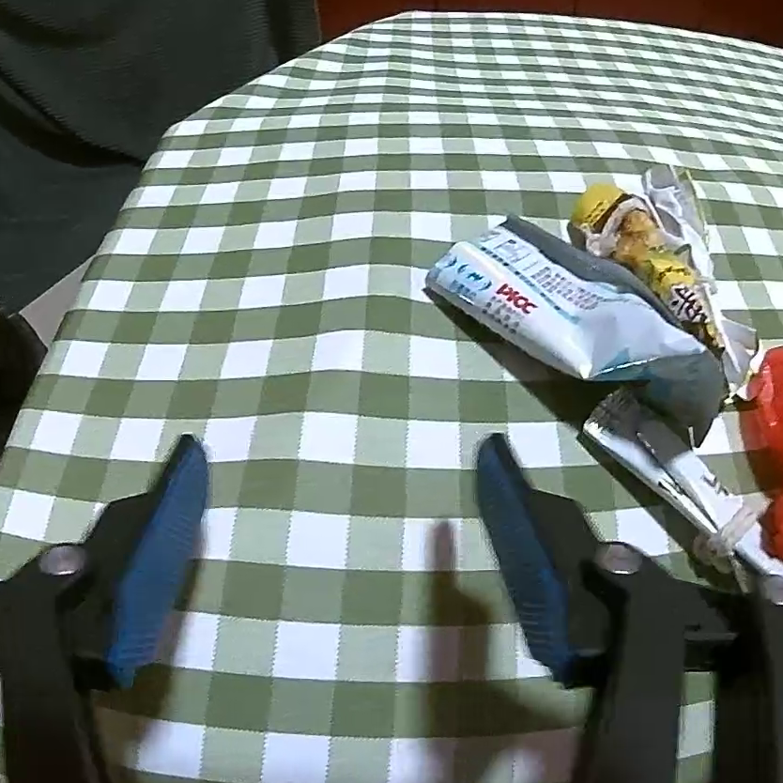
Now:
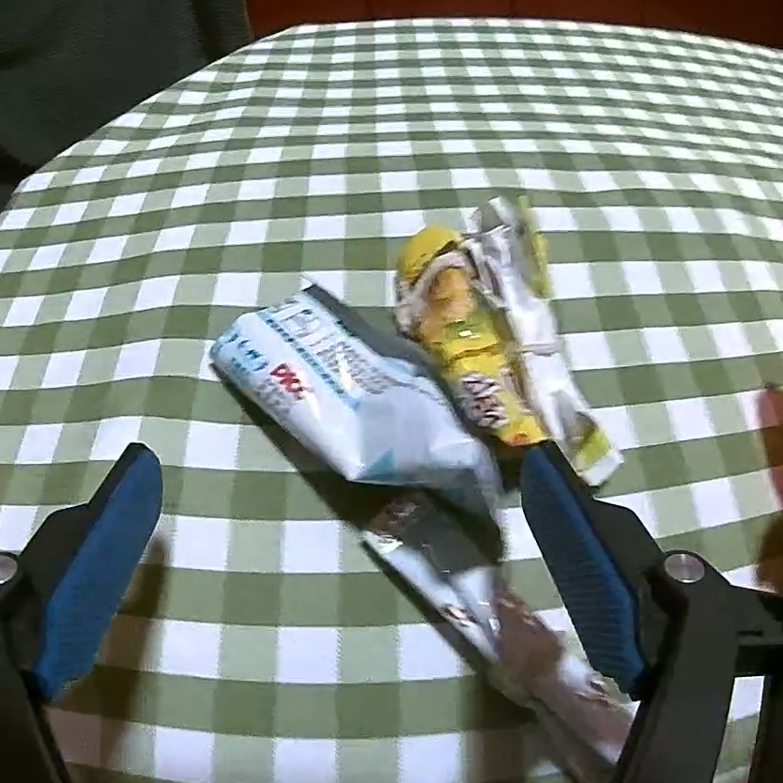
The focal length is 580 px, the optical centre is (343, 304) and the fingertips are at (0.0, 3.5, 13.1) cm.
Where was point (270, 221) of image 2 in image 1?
[447, 171]
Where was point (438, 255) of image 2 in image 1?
[620, 202]
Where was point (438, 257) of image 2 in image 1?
[621, 203]
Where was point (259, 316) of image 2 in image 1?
[472, 245]
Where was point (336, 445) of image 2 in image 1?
[567, 350]
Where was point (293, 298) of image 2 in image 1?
[494, 231]
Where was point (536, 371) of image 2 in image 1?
[710, 299]
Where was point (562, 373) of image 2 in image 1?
[718, 309]
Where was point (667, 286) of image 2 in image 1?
[778, 250]
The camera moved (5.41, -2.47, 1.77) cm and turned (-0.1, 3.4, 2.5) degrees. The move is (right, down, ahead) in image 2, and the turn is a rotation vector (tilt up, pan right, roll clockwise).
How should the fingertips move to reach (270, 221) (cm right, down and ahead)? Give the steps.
In image 1: (447, 171)
Lens distortion: small
Without the rotation = (447, 171) rotated by (0.1, -3.4, -2.5) degrees = (406, 167)
Disparity in x = 406 - 270 = 136 px
Pixels from centre = 406 - 343 = 63 px
Depth = (focal length * move right - pixels from centre * move ahead) / disparity = (580 * 5.41 - 63 * 1.77) / 136 = (3137.8 - 111.51) / 136 = 3026.29 / 136 = 22.3 cm
Right of the camera = (x - centre x) * depth / focal length = (270 - 343) * 22.3 / 580 = -2.8 cm
Down from the camera = (y - centre y) * depth / focal length = (221 - 304) * 22.3 / 580 = -3.2 cm
From the fingertips = (right, down, depth) - fingertips = (-2.8, -3.2, 22.3) - (0.0, 3.5, 13.1) = (-2.8, -6.7, 9.2) cm
Is that point where the fingertips would close? no
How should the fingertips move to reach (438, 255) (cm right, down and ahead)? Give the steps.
In image 1: (620, 202)
Lens distortion: too large to triangulate
Estimated depth ≈ 16.5 cm
Right of the camera = (x - centre x) * depth / focal length = (438 - 343) * 16.5 / 580 = 2.7 cm
Down from the camera = (y - centre y) * depth / focal length = (255 - 304) * 16.5 / 580 = -1.4 cm
From the fingertips = (right, down, depth) - fingertips = (2.7, -1.4, 16.5) - (0.0, 3.5, 13.1) = (2.7, -4.9, 3.4) cm
Is that point where the fingertips would close? no
